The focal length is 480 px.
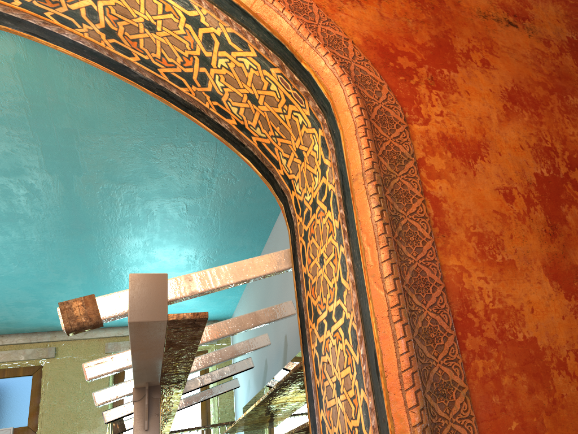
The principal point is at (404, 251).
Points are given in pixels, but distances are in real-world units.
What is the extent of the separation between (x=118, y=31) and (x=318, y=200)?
63.8 inches

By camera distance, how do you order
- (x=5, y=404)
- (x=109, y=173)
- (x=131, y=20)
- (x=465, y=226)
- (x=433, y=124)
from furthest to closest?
(x=5, y=404)
(x=109, y=173)
(x=131, y=20)
(x=433, y=124)
(x=465, y=226)

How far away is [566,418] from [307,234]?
171 cm

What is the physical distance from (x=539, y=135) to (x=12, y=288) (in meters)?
6.94

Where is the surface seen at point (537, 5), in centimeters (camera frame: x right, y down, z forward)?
(97, -185, 362)

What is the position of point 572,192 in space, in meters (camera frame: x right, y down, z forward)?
(1.00, -0.35, 2.89)

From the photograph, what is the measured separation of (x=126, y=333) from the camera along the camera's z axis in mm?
8452

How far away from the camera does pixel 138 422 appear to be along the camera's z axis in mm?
3593

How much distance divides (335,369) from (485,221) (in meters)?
1.06

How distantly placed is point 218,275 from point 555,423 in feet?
7.02

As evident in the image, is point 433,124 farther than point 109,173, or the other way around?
point 109,173

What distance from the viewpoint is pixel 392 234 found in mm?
2141

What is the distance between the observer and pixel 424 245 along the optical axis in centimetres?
222

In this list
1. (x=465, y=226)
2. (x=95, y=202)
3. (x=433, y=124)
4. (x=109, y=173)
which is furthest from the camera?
(x=95, y=202)

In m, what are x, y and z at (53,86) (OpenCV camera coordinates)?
(-2.60, -1.21, 3.53)

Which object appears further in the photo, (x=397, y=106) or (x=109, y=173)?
(x=109, y=173)

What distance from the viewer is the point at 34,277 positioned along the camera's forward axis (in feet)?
20.2

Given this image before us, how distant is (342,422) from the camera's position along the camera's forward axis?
231 cm

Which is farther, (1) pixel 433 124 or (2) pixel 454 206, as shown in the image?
(1) pixel 433 124

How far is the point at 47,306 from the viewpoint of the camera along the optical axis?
278 inches

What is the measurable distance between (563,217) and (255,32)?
1.97 meters

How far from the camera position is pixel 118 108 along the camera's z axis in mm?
3849

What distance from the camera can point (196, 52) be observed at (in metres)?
2.81
